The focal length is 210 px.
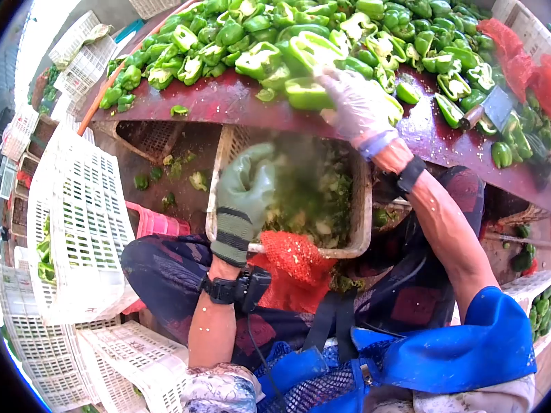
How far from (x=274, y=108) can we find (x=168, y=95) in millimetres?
347

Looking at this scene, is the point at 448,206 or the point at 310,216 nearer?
the point at 448,206

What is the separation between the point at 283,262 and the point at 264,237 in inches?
2.54

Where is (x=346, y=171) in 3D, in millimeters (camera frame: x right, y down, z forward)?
(214, -105, 609)

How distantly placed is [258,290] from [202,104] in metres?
0.43

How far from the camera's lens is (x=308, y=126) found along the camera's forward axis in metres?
0.39

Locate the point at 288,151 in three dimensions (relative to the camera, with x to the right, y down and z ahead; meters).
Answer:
(0.040, -0.173, 0.658)

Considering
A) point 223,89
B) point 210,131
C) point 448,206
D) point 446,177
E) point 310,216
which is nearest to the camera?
point 448,206

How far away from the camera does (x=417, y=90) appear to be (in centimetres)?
34.7

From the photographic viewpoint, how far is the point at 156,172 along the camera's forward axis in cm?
87.9

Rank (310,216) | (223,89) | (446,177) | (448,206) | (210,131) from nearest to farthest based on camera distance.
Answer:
(448,206) → (446,177) → (223,89) → (310,216) → (210,131)

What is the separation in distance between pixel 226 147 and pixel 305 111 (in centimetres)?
22.6

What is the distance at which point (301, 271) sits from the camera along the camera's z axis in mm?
393

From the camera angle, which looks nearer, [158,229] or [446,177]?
[446,177]

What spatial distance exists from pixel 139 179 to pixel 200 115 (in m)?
0.65

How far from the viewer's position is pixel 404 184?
0.778ft

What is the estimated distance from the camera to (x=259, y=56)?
0.36 metres

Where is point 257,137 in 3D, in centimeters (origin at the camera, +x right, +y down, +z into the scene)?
(-6.4, -23.3, 69.2)

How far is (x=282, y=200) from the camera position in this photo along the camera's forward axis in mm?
616

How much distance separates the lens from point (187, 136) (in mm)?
892

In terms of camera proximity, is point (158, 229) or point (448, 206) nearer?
point (448, 206)

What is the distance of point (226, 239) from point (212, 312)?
103 millimetres

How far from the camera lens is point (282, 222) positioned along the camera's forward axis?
58.8cm
